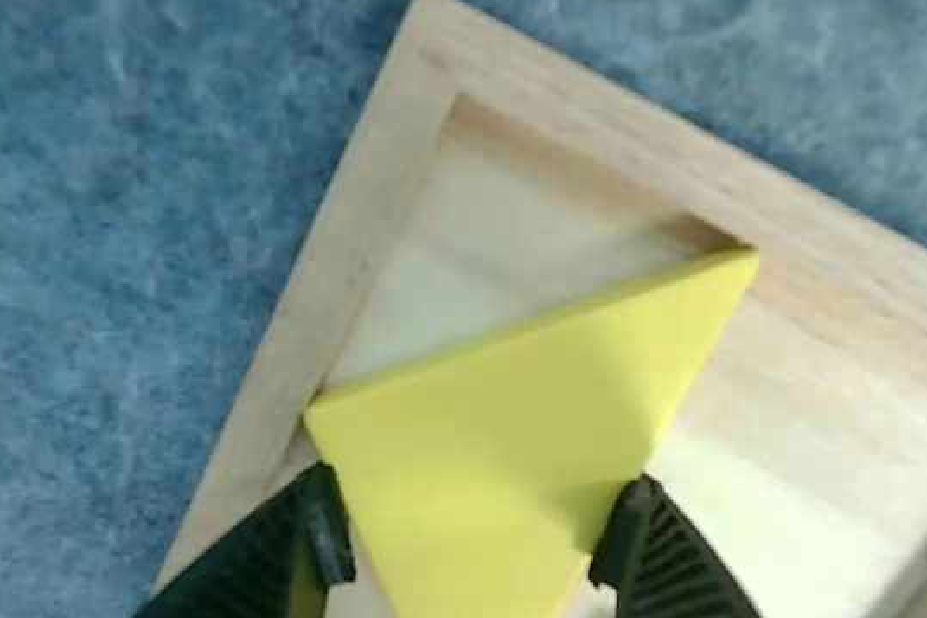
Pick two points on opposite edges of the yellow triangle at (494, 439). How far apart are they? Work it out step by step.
Actual size ≈ 3.8 cm
Edges: (381, 374), (611, 506)
Size in pixels = √((611 − 381)² + (506 − 374)²) = 265 px
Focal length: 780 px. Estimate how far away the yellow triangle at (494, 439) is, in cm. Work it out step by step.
Distance = focal length × actual size ÷ size in pixels = 780 × 3.8 ÷ 265 = 11.2 cm
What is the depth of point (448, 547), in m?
0.116
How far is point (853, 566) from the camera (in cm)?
12.6
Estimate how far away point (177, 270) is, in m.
0.117
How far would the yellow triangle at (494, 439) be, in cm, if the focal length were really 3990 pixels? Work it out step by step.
Distance = focal length × actual size ÷ size in pixels = 3990 × 3.8 ÷ 265 = 57.2 cm
